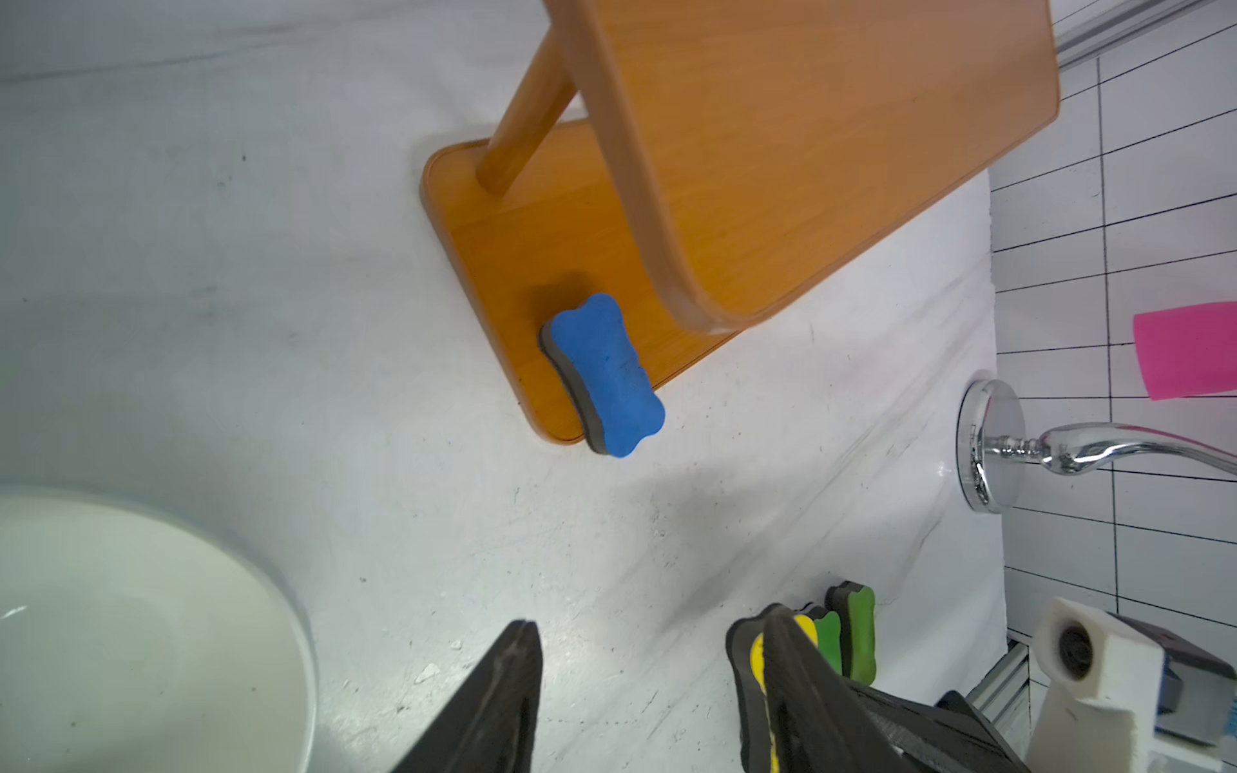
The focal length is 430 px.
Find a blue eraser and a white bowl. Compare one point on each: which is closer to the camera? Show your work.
Blue eraser: pixel (586, 344), depth ≈ 20.0 cm
White bowl: pixel (156, 661), depth ≈ 14.2 cm
Compare the depths: 14.2 < 20.0
Answer: white bowl
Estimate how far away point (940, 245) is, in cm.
47.9
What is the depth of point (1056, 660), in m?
0.18
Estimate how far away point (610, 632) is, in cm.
23.7
